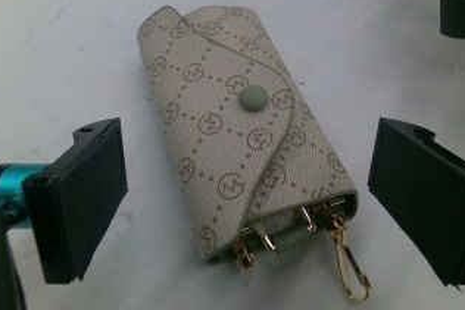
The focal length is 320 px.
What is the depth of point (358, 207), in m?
0.130
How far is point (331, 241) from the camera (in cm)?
12.2
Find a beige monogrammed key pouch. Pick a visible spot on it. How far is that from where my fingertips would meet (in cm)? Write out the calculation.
Where the fingertips would meet: at (246, 154), depth ≈ 11.4 cm
Beige monogrammed key pouch: at (268, 187), depth ≈ 10.2 cm
Ahead = object depth - fingertip depth = 10.2 - 11.4 = -1.2 cm
Right of the fingertips ≈ 0.6 cm
Down from the fingertips ≈ 1.0 cm
Distance = sqrt(ahead^2 + right^2 + down^2) = sqrt((-1.2)^2 + 0.6^2 + 1.0^2) = 1.7 cm
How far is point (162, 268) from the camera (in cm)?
11.4
